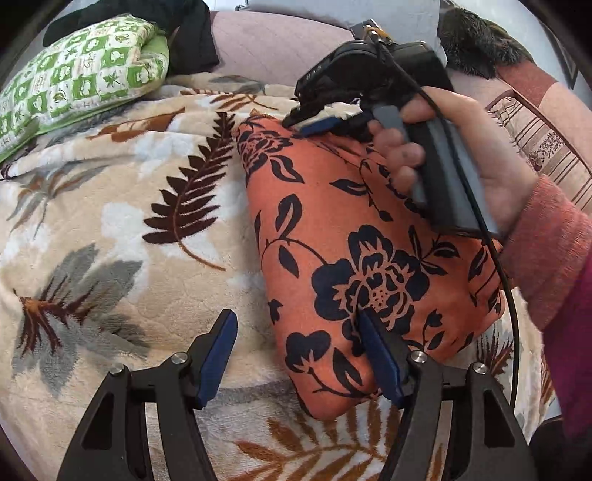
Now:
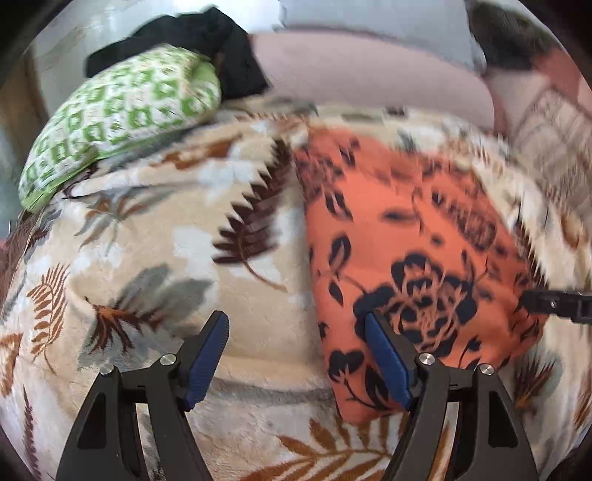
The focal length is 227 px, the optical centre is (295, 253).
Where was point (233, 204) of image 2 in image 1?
[168, 177]
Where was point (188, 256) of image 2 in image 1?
[117, 235]
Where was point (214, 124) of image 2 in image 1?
[157, 98]
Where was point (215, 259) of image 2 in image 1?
[145, 237]
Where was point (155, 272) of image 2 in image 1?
[82, 255]
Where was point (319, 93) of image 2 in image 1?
[272, 75]
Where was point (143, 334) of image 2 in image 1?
[70, 329]
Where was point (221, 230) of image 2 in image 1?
[153, 205]
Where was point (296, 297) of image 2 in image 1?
[237, 277]
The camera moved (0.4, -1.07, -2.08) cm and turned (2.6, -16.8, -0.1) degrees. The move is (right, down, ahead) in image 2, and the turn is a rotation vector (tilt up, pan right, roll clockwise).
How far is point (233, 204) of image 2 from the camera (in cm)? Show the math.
Same point in image 1: (168, 177)
Lens distortion: too large to triangulate
Estimated depth ~ 23.8 cm
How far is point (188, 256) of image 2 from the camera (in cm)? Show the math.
Same point in image 1: (117, 235)
Lens distortion: too large to triangulate
Estimated depth ~ 19.7 cm
